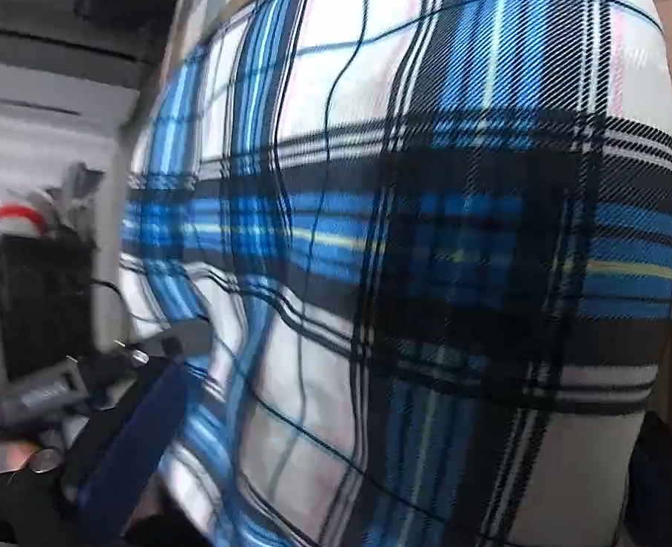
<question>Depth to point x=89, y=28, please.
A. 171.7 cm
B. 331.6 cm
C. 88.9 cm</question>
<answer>A. 171.7 cm</answer>
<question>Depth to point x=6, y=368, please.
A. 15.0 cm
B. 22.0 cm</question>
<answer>A. 15.0 cm</answer>
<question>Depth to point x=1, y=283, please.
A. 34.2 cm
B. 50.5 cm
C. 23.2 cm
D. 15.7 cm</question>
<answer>D. 15.7 cm</answer>
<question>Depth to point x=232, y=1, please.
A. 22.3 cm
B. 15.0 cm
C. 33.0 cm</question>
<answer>C. 33.0 cm</answer>
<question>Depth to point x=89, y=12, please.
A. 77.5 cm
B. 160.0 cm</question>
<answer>B. 160.0 cm</answer>
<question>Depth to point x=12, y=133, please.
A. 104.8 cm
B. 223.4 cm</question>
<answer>B. 223.4 cm</answer>
